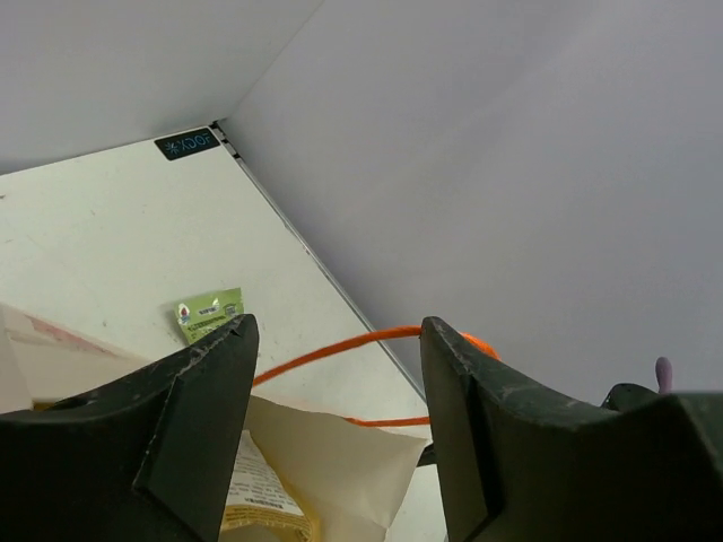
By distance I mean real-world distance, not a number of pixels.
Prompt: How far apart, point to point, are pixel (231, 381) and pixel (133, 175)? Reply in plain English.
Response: About 51.8 centimetres apart.

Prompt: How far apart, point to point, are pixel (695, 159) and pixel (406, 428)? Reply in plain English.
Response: About 51.1 centimetres apart.

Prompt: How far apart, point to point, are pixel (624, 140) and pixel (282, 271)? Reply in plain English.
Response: About 46.8 centimetres apart.

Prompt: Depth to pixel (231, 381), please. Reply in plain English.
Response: It's about 12.0 centimetres away.

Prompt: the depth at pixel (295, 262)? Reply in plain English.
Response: 67.9 centimetres from the camera.

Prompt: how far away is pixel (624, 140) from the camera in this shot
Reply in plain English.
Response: 51.6 centimetres.

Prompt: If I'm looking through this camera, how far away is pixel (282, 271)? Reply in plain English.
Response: 65.2 centimetres, roughly.

